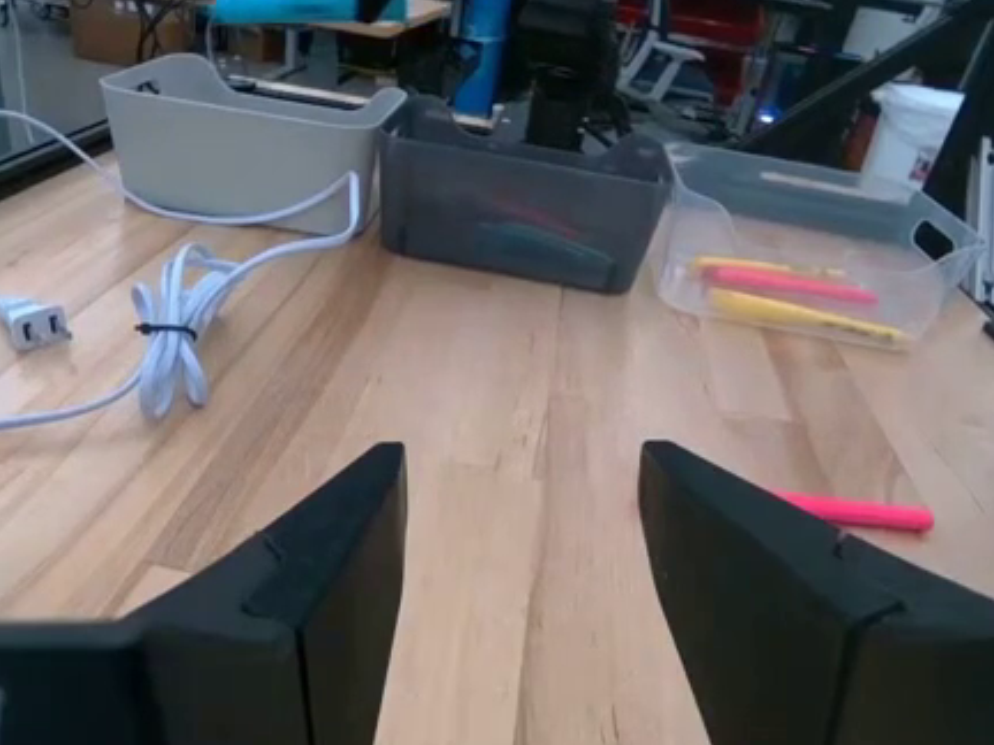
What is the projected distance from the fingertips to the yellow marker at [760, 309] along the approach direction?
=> Approx. 38.7 centimetres.
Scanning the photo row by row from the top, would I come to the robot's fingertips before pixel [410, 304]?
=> No.
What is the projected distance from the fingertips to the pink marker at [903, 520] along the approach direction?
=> Approx. 19.3 centimetres.
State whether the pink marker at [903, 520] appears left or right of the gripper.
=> Right.
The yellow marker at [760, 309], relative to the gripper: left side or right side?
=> Right.
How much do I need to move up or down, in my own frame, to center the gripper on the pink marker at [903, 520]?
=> Down 13.1 centimetres.
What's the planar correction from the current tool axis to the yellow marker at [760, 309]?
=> Right 19.1 centimetres; down 8.9 centimetres.
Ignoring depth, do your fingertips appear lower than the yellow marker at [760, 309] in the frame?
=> Yes.
